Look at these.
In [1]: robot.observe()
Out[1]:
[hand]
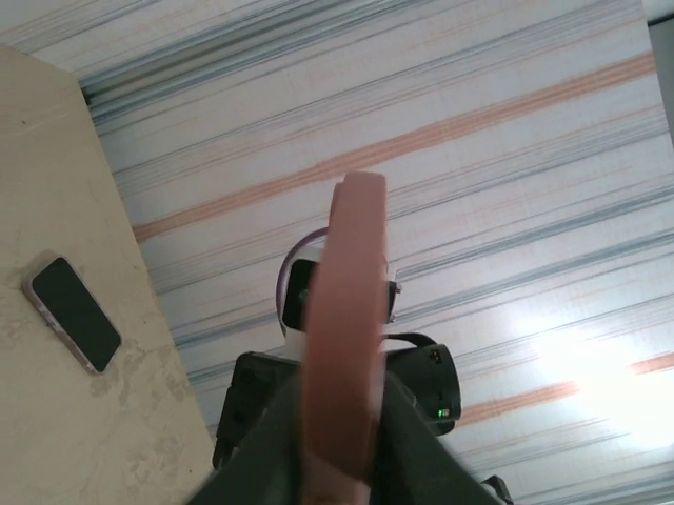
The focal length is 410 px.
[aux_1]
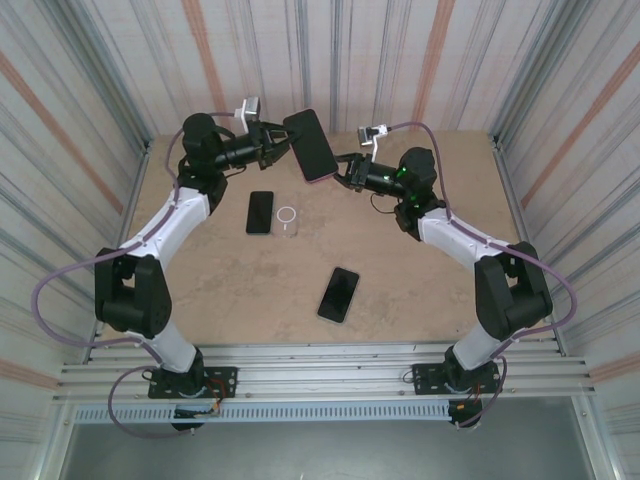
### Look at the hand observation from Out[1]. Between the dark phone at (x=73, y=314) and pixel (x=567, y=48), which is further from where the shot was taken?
The farther one is pixel (x=567, y=48).

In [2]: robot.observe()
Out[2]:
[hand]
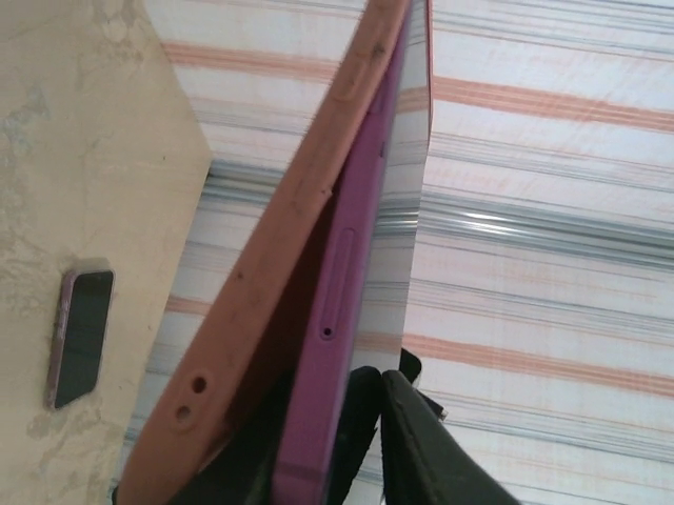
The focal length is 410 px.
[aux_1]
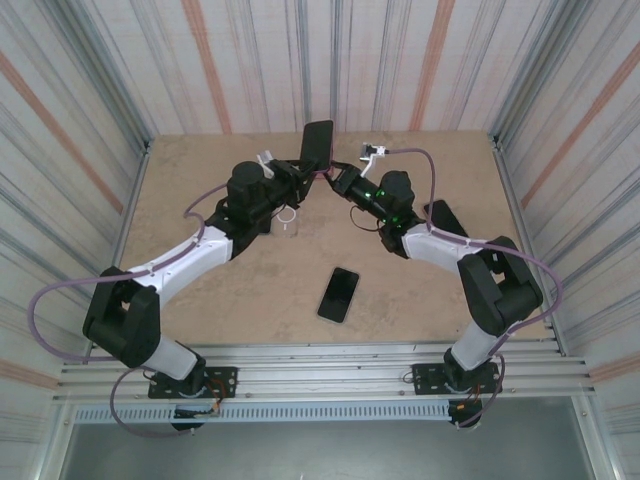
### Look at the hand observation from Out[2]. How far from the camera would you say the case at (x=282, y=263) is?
About 2.8 inches.

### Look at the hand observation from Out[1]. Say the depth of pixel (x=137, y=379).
It's about 23.4 inches away.

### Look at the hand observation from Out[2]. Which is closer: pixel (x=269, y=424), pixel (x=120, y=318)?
I'd say pixel (x=269, y=424).

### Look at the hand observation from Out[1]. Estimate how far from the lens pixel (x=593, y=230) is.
That's 28.8 inches.

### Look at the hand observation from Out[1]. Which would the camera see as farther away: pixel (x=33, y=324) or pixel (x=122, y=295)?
That would be pixel (x=122, y=295).

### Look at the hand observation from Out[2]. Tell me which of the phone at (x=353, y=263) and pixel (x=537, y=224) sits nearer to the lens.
The phone at (x=353, y=263), by the look of it.

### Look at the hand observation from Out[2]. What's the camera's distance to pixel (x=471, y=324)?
That's 29.0 inches.

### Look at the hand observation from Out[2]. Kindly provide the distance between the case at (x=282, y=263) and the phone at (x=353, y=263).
Approximately 0.5 inches.

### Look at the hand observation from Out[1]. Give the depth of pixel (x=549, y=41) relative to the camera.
That's 27.3 inches.

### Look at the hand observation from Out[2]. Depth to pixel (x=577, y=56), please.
It's 17.5 inches away.

